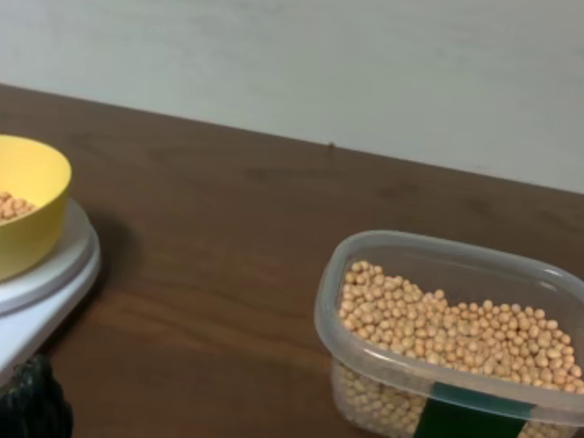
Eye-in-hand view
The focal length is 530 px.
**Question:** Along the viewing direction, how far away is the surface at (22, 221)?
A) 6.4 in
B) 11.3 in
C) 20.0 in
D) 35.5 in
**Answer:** B

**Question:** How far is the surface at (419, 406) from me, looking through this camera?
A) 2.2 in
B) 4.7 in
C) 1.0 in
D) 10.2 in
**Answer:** D

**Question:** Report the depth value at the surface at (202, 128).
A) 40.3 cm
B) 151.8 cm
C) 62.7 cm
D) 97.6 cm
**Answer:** C

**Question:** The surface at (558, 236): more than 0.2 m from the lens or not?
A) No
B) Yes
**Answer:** B

